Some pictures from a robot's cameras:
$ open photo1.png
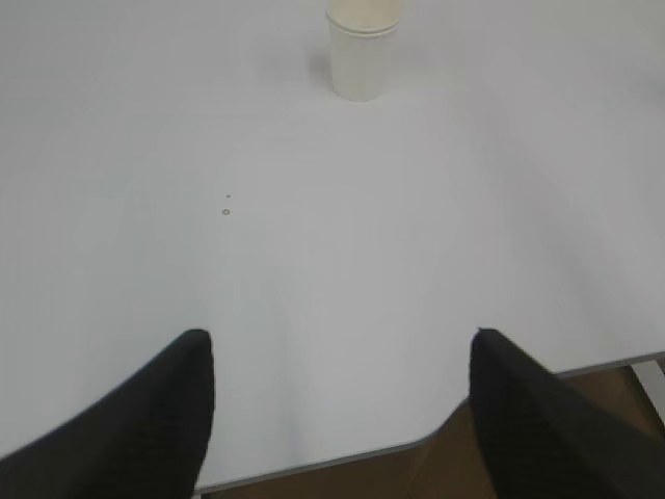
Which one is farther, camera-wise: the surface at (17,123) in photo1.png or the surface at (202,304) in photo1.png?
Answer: The surface at (17,123) in photo1.png
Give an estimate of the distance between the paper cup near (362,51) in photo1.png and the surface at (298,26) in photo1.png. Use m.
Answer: ~0.162 m
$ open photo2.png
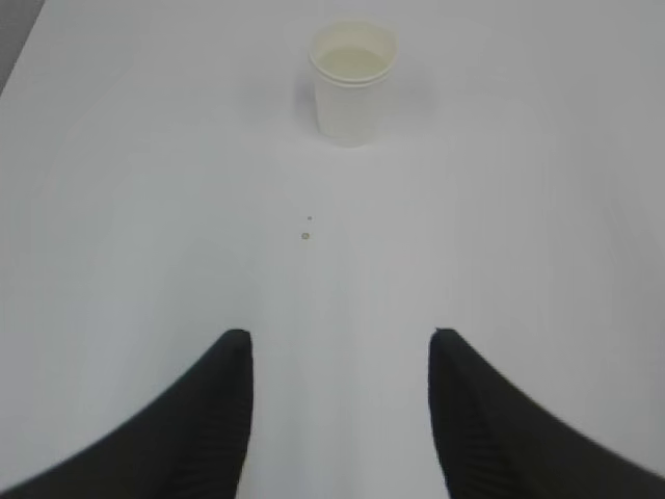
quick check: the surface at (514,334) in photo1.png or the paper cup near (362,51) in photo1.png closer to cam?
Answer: The surface at (514,334) in photo1.png
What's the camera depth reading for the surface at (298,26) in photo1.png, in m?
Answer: ~0.601 m
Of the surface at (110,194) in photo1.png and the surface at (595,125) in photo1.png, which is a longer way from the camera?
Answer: The surface at (595,125) in photo1.png
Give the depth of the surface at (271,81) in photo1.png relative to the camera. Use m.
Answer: ~0.541 m
